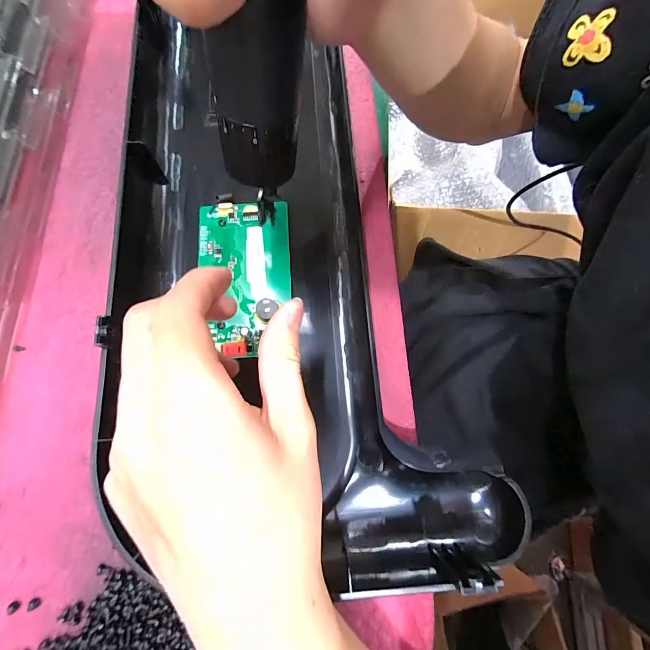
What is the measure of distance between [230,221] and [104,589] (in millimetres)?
221

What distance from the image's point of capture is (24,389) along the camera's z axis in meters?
0.209

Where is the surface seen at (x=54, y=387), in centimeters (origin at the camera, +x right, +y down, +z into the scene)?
(-16.5, 3.8, 21.0)

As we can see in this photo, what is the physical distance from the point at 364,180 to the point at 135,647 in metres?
0.302

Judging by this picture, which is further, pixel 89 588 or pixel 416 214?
pixel 416 214

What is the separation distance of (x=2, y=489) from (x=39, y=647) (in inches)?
3.21

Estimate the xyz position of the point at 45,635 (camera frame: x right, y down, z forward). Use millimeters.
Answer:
(-142, 158, 175)

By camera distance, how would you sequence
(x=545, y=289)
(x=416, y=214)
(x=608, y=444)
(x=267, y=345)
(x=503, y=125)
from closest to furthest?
(x=267, y=345), (x=608, y=444), (x=503, y=125), (x=545, y=289), (x=416, y=214)

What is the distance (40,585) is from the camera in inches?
7.14

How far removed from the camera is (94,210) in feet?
0.802

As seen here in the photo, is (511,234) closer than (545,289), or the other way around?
(545,289)

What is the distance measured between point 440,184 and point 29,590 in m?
0.665

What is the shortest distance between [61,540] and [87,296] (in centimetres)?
14.2

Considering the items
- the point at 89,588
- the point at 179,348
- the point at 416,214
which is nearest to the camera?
the point at 179,348

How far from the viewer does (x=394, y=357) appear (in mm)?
220

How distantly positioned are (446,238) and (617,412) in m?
0.380

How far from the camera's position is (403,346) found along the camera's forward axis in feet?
0.727

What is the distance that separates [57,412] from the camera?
207 mm

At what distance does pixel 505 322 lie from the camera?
358 mm

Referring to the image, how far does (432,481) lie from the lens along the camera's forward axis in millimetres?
187

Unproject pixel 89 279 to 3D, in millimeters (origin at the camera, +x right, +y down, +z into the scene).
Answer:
(-157, -31, 229)

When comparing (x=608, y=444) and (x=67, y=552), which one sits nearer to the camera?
(x=67, y=552)

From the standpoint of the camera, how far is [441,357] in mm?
396
